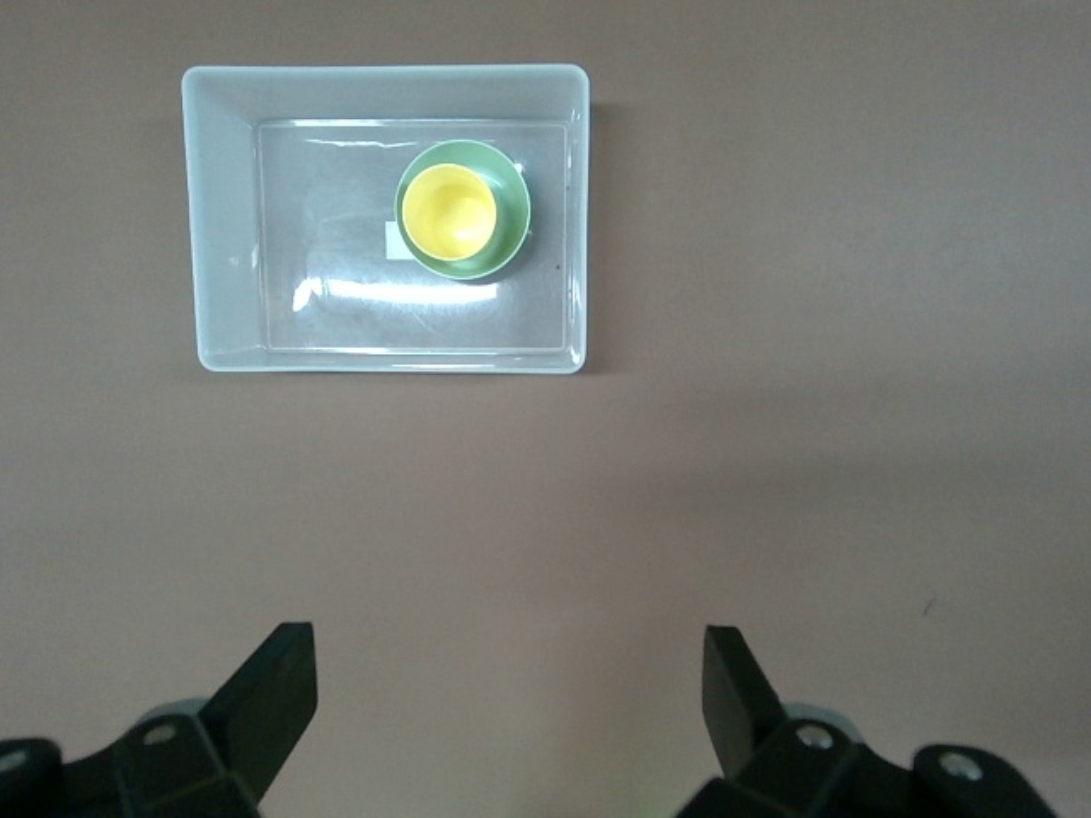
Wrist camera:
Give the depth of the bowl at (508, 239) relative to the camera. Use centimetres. Around 58.0 cm.
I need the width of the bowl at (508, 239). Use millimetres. I'd say 117 mm.
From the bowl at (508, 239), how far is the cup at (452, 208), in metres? I'd say 0.055 m.
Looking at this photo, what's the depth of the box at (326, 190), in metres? The depth is 0.621 m.
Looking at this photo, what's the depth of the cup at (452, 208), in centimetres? The cup at (452, 208) sits about 55.6 cm away.
